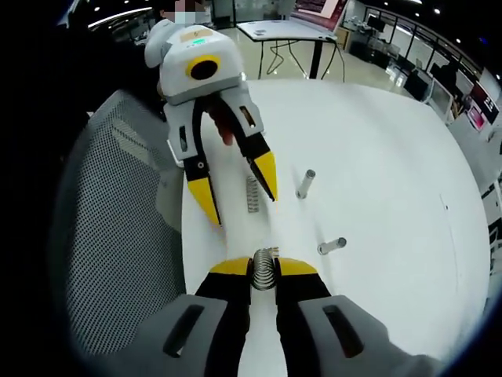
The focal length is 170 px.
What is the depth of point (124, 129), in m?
0.171
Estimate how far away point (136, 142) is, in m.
0.195
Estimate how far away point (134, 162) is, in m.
0.190
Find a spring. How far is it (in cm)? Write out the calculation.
Pixel: (252, 184)
Endpoints: (251, 176), (253, 212)
Span in pixels = √((253 - 251)² + (212 - 176)²) = 36 px
True span ≈ 5.5 cm
Depth = focal length × true span / span in pixels = 170 × 5.5 / 36 = 26.0 cm
